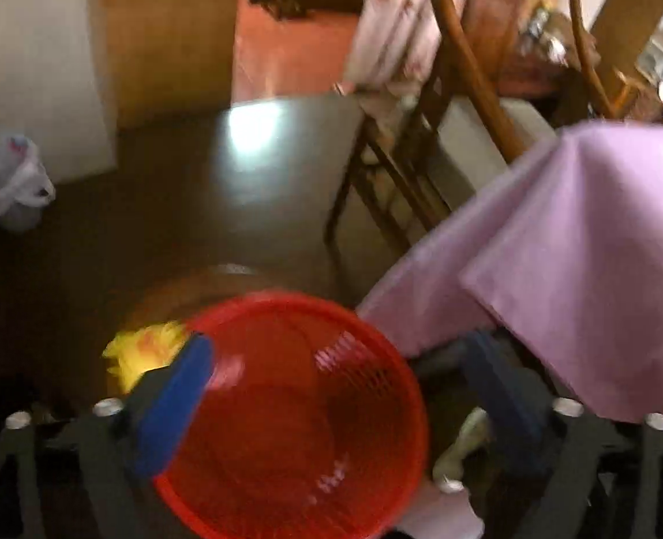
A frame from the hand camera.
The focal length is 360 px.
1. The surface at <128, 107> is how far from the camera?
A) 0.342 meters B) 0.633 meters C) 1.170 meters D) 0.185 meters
C
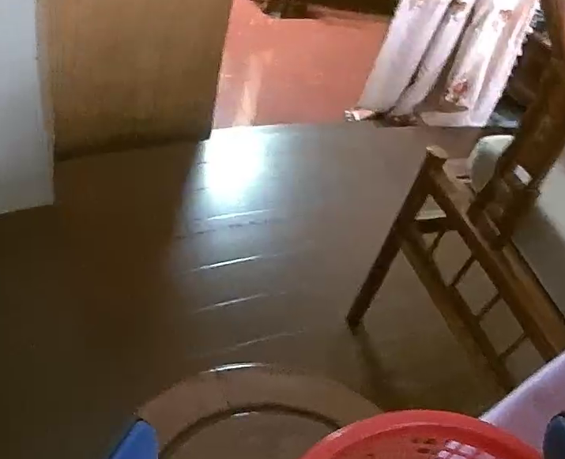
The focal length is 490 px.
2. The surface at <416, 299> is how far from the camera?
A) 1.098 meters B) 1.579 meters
A
